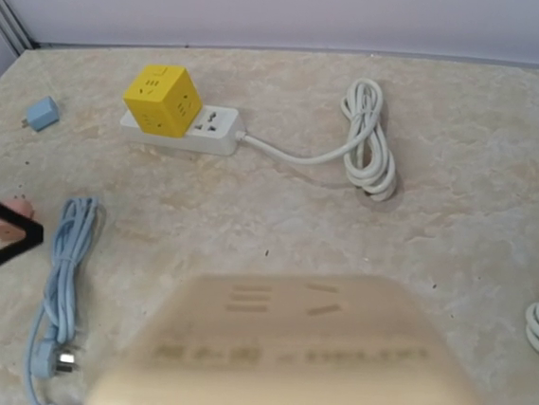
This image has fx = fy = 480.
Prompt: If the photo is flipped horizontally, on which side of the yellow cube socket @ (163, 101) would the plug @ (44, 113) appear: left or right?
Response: right

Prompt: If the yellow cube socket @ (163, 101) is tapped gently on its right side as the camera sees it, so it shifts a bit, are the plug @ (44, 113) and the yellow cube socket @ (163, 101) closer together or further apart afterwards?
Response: closer together

